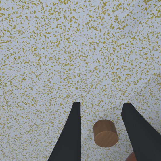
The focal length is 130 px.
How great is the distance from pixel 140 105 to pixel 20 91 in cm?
15.7

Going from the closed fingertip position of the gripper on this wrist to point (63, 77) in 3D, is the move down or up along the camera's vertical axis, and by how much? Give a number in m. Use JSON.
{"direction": "up", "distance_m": 0.030}

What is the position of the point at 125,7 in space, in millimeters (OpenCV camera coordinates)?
(42, -68, 116)

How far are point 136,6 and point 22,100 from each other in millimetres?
166

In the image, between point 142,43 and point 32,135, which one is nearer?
point 142,43

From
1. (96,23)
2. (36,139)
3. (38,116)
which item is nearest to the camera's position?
(96,23)

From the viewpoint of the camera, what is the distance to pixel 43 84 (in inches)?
6.05

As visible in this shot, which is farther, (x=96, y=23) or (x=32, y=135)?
(x=32, y=135)

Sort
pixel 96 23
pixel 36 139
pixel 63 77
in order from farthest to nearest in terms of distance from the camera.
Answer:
pixel 36 139 → pixel 63 77 → pixel 96 23

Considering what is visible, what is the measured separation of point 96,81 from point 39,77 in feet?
0.223

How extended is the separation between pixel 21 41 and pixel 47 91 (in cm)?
6.5

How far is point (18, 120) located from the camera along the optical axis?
0.593 feet

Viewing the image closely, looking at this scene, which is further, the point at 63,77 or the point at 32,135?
the point at 32,135

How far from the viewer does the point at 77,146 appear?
2.75 inches

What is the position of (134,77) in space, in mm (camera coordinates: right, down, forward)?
(64, -3, 149)

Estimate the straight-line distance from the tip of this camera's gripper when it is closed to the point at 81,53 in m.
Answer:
0.061

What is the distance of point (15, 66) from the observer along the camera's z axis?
0.470 ft

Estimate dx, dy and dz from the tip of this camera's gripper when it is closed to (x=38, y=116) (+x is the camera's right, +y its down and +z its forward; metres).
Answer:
(-0.079, 0.024, 0.061)

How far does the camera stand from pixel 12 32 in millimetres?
127

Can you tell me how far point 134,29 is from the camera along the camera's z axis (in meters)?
0.125

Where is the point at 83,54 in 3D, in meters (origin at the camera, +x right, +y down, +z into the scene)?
(0.003, -0.028, 0.137)

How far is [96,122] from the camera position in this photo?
18.1cm

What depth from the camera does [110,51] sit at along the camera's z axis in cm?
13.5

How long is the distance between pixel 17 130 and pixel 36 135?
29 mm

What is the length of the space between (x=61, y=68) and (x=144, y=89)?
0.344ft

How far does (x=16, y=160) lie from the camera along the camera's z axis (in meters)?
0.224

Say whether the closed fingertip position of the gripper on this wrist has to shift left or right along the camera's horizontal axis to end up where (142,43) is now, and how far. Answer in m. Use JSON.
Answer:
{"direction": "right", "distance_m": 0.044}
